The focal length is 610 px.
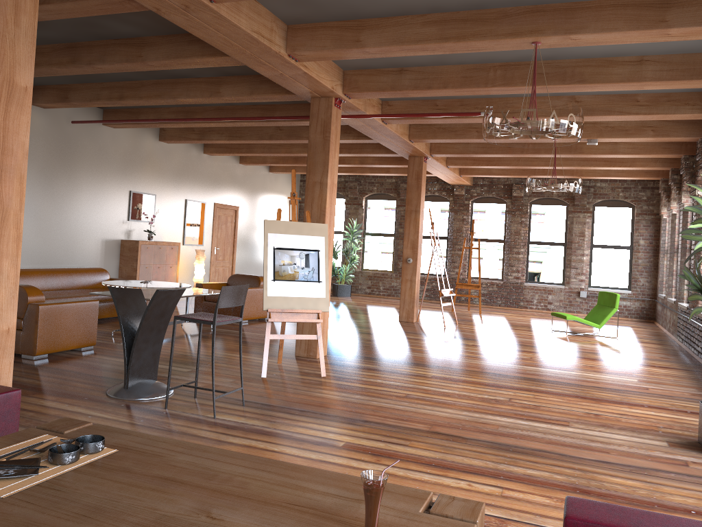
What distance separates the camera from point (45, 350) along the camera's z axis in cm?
621

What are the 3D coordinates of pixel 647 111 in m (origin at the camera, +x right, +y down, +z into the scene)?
(3.56, -1.49, 7.29)

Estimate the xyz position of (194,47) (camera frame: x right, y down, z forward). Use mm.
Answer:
(-1576, -1887, 6110)

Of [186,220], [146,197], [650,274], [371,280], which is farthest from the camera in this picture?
[371,280]

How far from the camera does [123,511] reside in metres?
1.72

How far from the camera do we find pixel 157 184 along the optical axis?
11.6 metres

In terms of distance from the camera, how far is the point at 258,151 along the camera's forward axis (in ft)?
41.0

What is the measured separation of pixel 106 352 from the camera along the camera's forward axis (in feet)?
22.1

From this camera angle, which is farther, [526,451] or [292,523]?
[526,451]

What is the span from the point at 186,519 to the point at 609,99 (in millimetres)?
7231

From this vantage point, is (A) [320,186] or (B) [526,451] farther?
(A) [320,186]

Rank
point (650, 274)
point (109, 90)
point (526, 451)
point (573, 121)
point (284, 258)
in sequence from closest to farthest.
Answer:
point (526, 451) → point (573, 121) → point (284, 258) → point (109, 90) → point (650, 274)

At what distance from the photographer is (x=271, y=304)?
614 cm

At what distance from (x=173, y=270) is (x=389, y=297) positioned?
6.61 m

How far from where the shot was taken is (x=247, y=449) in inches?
154

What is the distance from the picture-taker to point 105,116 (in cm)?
1023

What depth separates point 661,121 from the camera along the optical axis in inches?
337

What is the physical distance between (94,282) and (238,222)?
4.99 m

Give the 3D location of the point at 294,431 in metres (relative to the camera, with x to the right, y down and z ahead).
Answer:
(-0.40, 1.39, 4.31)

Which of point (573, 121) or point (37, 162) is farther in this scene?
point (37, 162)

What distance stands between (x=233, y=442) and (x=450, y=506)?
8.01 ft

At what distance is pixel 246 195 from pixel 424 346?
7.58 meters

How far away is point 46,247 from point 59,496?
8436 mm
